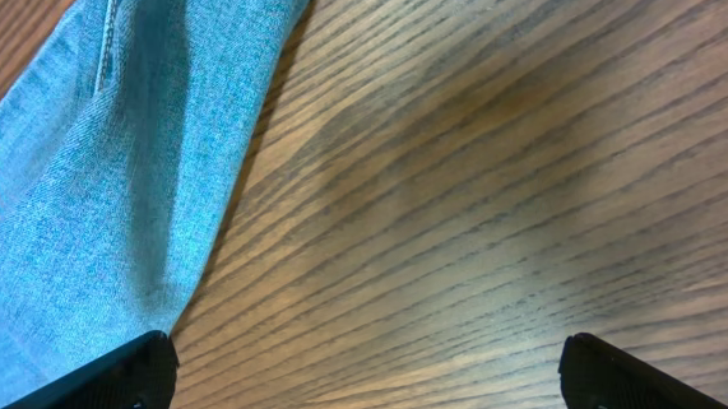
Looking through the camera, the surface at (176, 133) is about 17 cm away.
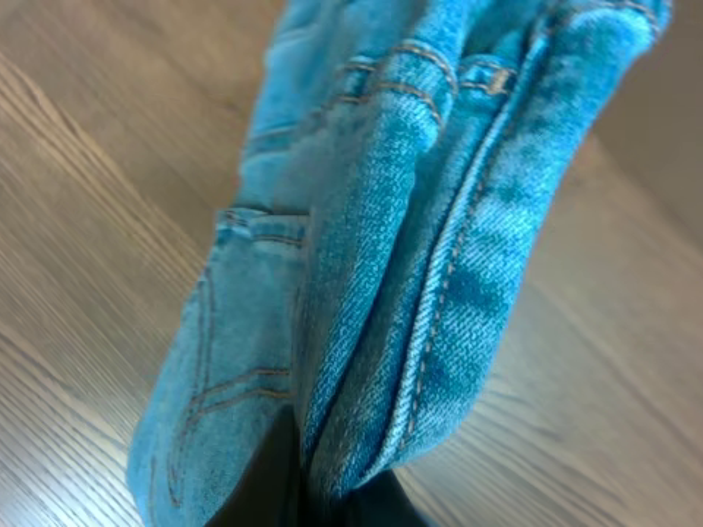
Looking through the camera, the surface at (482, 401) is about 46 cm away.
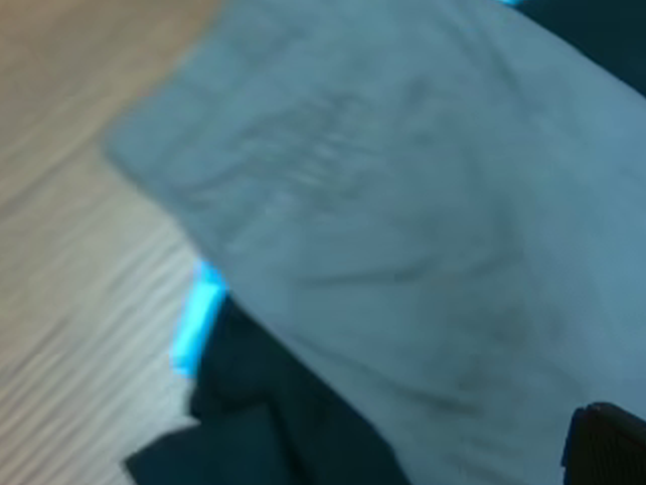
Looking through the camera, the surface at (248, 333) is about 40 cm away.
